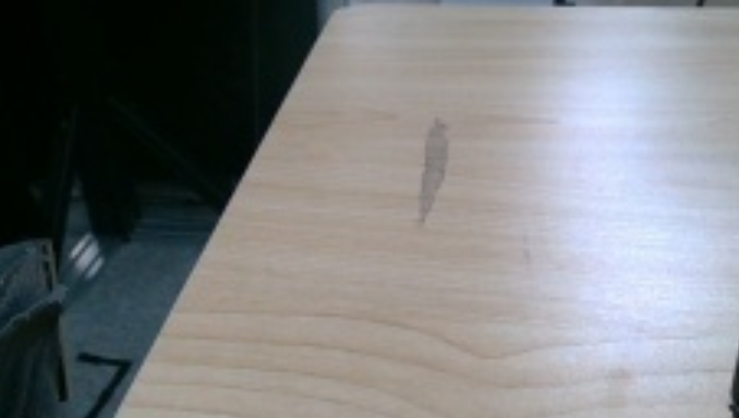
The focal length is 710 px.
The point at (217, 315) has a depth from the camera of 24.1 cm.
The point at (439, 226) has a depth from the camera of 28.7 cm.
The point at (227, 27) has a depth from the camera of 116.9 cm.
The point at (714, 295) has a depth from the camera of 25.5 cm.
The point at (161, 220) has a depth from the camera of 135.0 cm.
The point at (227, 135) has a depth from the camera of 125.9 cm.
